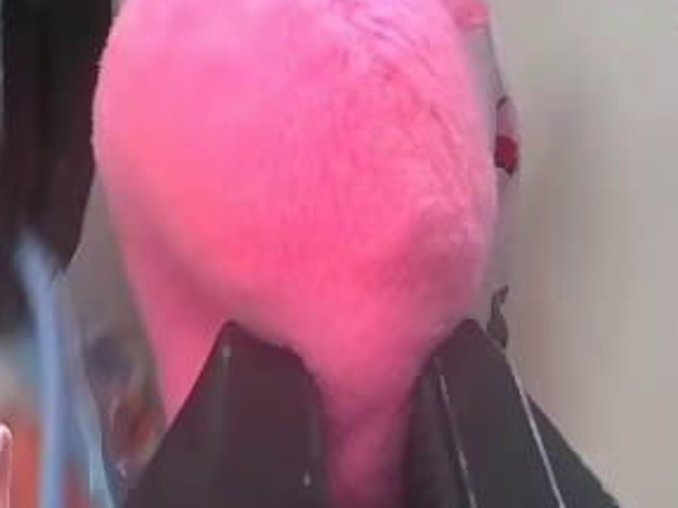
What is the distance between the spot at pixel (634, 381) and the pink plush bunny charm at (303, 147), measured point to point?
10.8 cm
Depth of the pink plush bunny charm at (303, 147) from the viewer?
7.4 cm
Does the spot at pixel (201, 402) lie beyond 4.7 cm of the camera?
yes
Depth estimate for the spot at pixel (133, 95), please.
8.6 cm
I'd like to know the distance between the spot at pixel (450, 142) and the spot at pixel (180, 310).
3.1 cm
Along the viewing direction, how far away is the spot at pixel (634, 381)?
16.3 cm
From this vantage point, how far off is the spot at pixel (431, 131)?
7.4 cm
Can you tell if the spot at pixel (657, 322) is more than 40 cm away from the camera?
no
